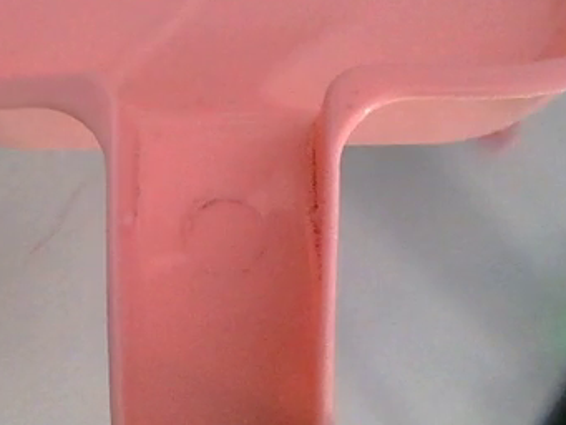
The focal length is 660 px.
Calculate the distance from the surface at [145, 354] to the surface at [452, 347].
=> about 28.2 cm
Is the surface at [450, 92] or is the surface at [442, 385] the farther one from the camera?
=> the surface at [442, 385]
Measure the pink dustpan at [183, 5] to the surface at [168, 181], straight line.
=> about 4.7 cm
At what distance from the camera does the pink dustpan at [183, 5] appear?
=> about 11.1 cm
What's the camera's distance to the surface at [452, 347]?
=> about 33.3 cm
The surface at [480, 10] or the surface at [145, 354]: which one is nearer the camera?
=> the surface at [145, 354]
